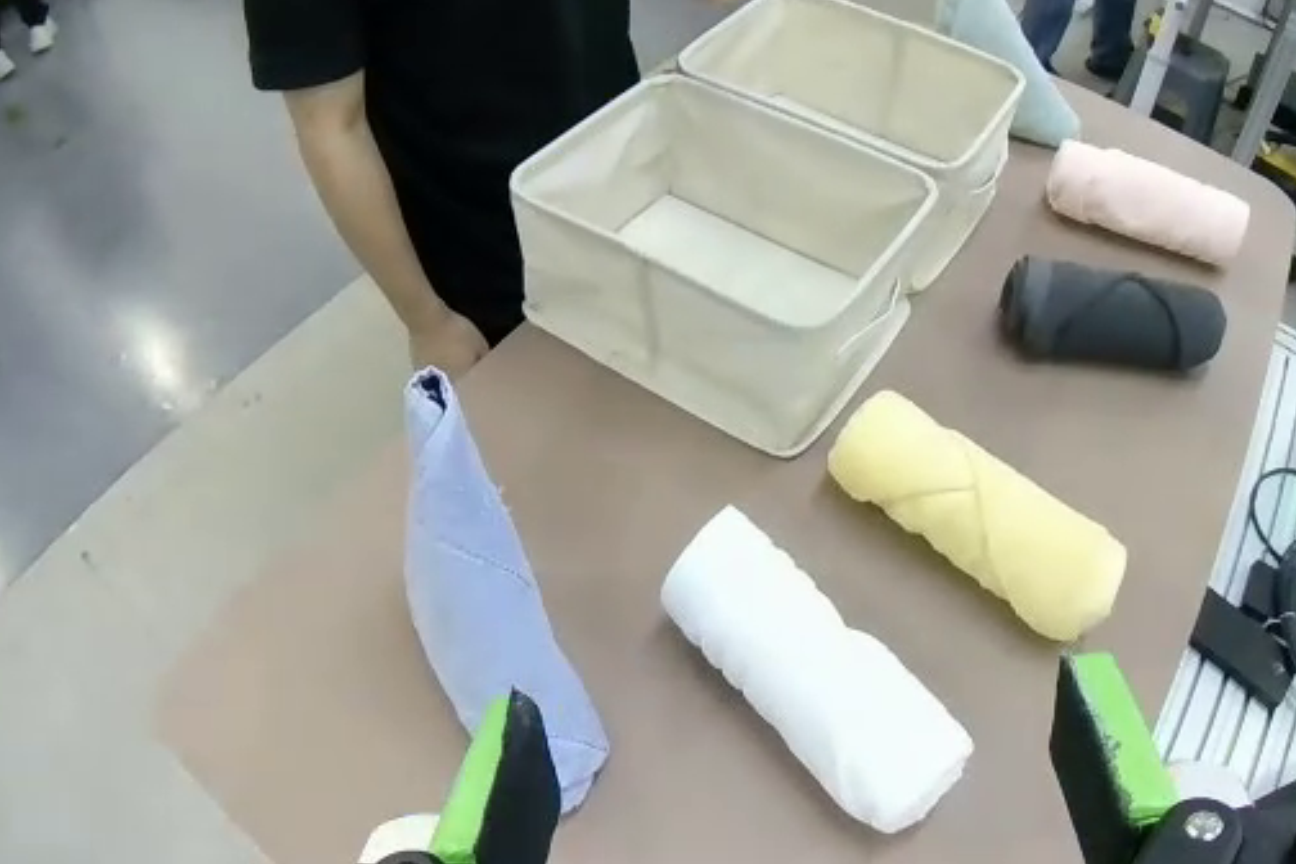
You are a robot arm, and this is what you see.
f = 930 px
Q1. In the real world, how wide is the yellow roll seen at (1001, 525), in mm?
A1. Approximately 75 millimetres.

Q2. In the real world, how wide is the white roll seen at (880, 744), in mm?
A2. Approximately 76 millimetres.

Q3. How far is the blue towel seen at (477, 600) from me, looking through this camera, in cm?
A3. Approximately 50 centimetres.

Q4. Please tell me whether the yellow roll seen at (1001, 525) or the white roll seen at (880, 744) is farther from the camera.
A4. The yellow roll.

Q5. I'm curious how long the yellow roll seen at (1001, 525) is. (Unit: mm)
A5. Approximately 223 millimetres.

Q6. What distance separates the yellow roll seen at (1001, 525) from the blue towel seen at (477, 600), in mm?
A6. Approximately 342 millimetres.

